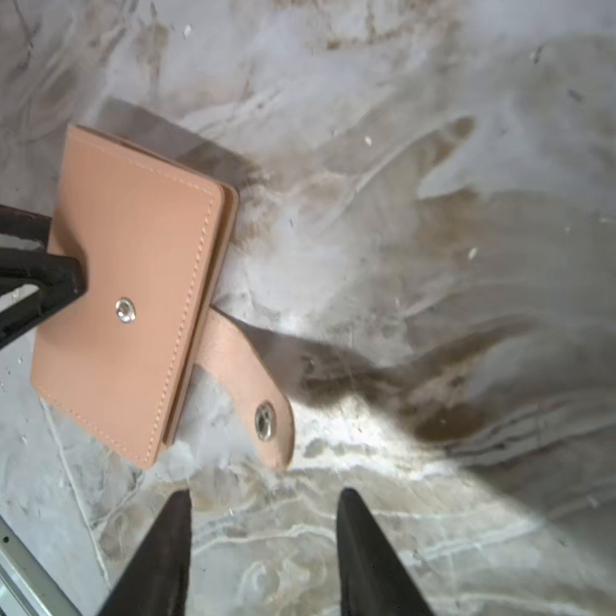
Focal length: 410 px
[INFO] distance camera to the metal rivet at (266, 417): 13 centimeters
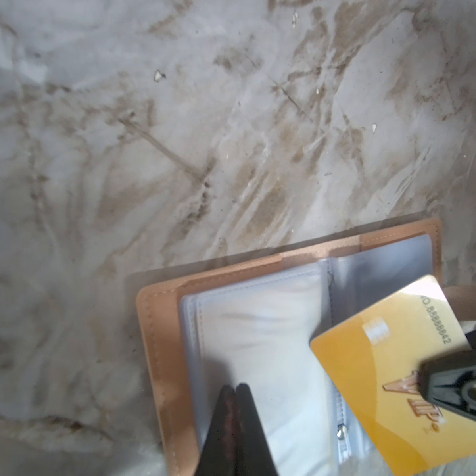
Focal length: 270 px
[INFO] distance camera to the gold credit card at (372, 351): 11 centimeters
